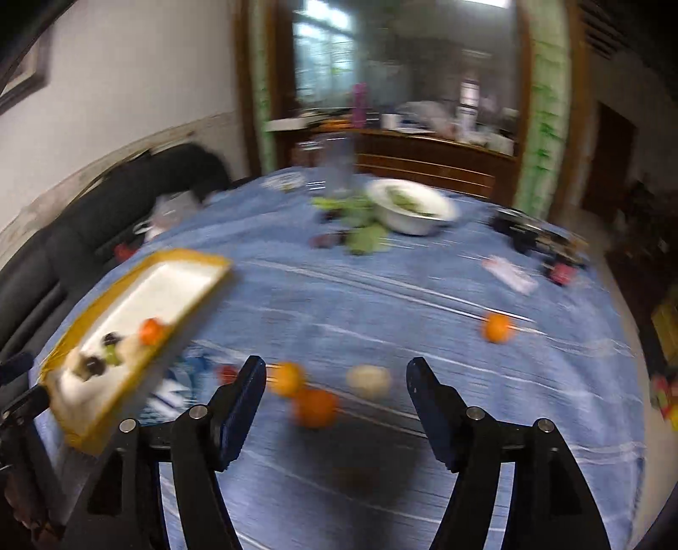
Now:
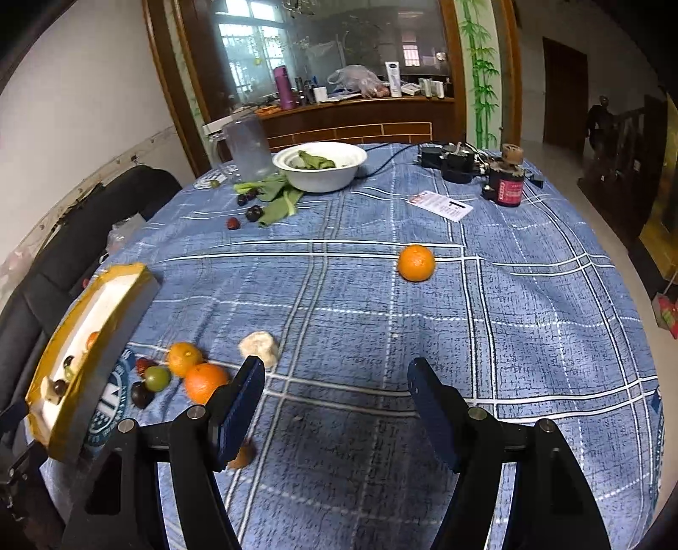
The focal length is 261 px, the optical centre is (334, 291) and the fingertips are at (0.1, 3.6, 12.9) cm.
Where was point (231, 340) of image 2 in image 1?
[332, 366]
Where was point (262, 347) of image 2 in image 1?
[372, 381]
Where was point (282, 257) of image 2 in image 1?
[379, 293]
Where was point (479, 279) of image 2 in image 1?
[538, 349]
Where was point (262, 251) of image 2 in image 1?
[359, 282]
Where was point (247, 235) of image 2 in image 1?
[339, 260]
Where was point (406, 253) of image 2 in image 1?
[493, 319]
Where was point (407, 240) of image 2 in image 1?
[484, 303]
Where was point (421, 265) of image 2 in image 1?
[502, 332]
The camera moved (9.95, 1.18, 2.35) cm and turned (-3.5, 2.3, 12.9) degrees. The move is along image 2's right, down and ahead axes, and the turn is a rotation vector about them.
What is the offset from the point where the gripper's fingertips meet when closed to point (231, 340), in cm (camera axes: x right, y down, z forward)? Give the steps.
Same point in image 1: (332, 366)
Lens distortion: too large to triangulate
Depth ~ 22.9 cm
Right of the camera ~ -9.8 cm
Down from the camera ~ 4.6 cm
Offset = (right, down, depth) - fingertips = (-9.8, 4.6, 22.9) - (0.1, 3.6, 12.9) = (-9.9, 1.0, 10.0) cm
Would the fingertips close on that exact spot? no
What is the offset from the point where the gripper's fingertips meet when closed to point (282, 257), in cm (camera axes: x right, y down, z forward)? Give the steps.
Same point in image 1: (379, 293)
Lens distortion: small
Corrected for the turn = (379, 293) rotated by (3.5, -2.3, -12.9) degrees = (366, 268)
Parallax in x = 366 - 282 = 84 px
Pixels from centre = 366 - 334 = 32 px
Depth = (focal length * move right - pixels from centre * move ahead) / parallax = (261 * 9.95 - 32 * 2.35) / 84 = (2596.95 - 75.2) / 84 = 2521.75 / 84 = 30.0 cm
Right of the camera ~ -6.1 cm
Down from the camera ~ -4.0 cm
Offset = (right, down, depth) - fingertips = (-6.1, -4.0, 30.0) - (0.1, 3.6, 12.9) = (-6.2, -7.6, 17.1) cm
Would the fingertips close on that exact spot? no
